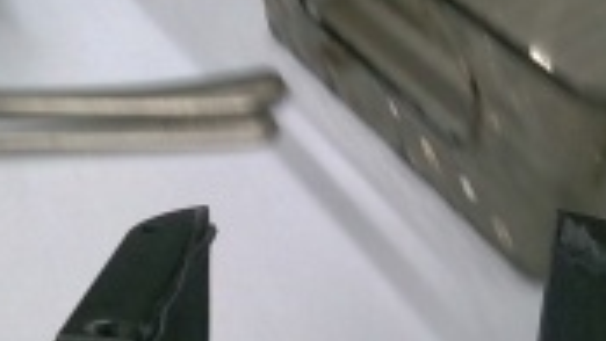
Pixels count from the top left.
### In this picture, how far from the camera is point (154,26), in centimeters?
30.6

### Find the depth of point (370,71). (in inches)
9.3

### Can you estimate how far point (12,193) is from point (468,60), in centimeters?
16.0

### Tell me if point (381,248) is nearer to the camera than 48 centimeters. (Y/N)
Y

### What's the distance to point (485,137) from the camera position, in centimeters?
19.6

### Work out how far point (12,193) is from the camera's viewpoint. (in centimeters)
25.7

